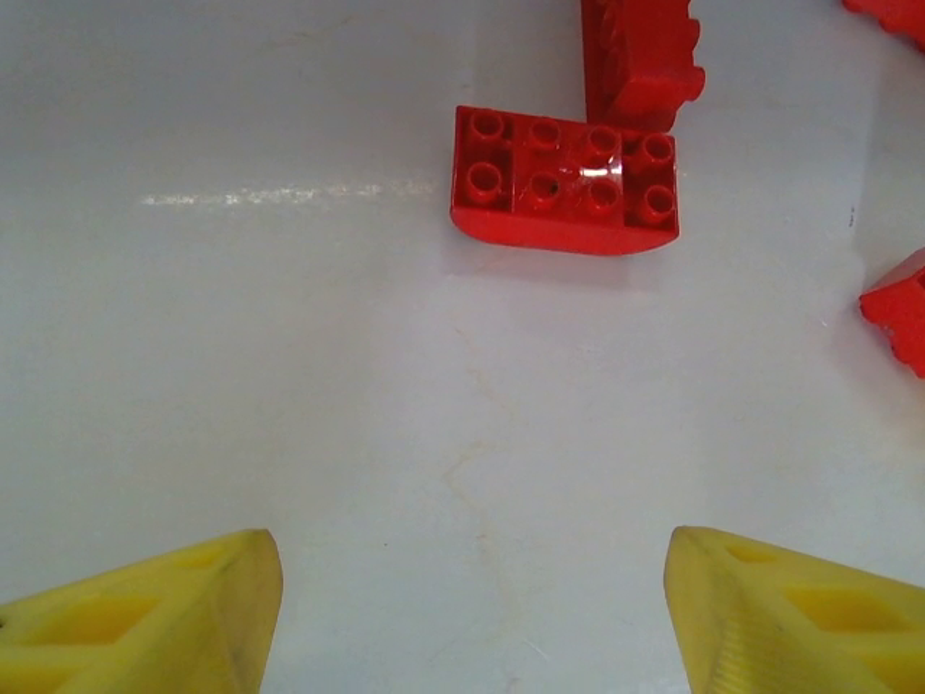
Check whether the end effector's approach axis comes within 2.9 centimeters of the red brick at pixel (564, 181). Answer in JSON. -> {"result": false}
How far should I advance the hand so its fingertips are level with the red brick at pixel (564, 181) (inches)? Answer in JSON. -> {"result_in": 3.4}
